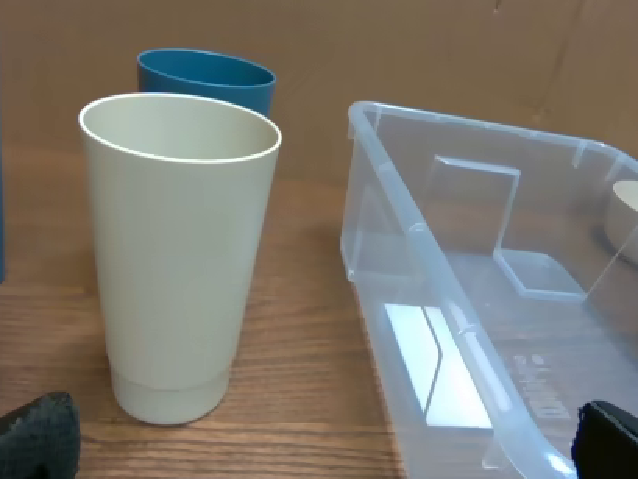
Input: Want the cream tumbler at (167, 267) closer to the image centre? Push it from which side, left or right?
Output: Left.
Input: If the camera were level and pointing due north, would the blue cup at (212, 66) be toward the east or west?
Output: West.
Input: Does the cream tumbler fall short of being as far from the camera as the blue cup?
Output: Yes.
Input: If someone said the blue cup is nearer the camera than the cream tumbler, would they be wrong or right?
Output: Wrong.
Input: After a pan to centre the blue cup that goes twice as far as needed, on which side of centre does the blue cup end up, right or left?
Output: Right.
